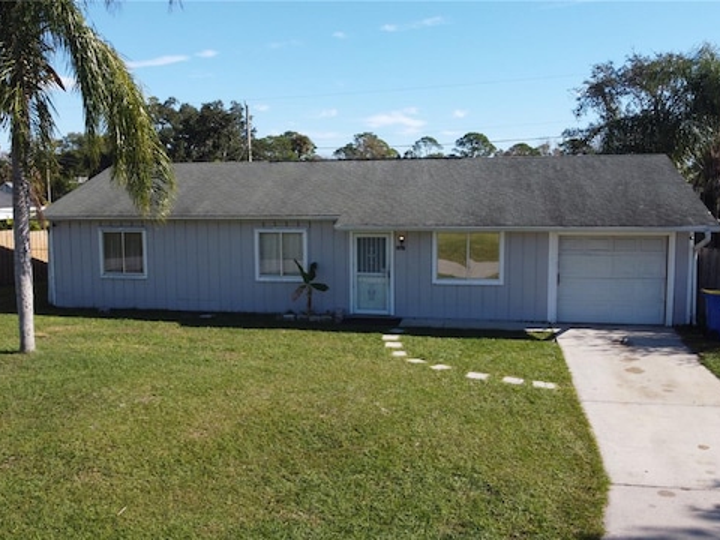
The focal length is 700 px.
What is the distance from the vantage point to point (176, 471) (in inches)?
243

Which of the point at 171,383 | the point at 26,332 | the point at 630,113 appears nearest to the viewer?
the point at 171,383

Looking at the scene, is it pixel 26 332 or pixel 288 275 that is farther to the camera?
pixel 288 275

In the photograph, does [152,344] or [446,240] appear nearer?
[152,344]

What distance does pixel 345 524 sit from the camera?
5.20m

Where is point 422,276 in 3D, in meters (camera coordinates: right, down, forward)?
(1.27, 0.14, 14.41)

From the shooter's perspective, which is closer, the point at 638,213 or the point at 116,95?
the point at 116,95

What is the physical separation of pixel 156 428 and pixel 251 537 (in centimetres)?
268

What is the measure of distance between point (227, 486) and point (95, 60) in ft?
22.6

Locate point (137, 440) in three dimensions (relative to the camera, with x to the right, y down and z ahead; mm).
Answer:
(-2226, 1701, 6926)

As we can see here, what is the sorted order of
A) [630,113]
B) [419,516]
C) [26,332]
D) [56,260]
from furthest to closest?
[630,113], [56,260], [26,332], [419,516]

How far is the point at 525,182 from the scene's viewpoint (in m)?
15.5

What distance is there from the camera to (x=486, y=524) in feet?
17.1

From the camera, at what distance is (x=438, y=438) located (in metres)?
7.04

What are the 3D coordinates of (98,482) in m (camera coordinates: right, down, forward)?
(-2.25, 1.82, 5.94)

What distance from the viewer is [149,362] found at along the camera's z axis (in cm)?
1035

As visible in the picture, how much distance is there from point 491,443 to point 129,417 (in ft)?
12.7

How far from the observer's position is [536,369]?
397 inches

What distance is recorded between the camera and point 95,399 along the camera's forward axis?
830cm

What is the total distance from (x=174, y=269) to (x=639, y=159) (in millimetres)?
10851

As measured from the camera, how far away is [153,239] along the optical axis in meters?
15.7

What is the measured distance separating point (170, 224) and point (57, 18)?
6380mm

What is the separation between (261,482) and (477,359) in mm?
5448
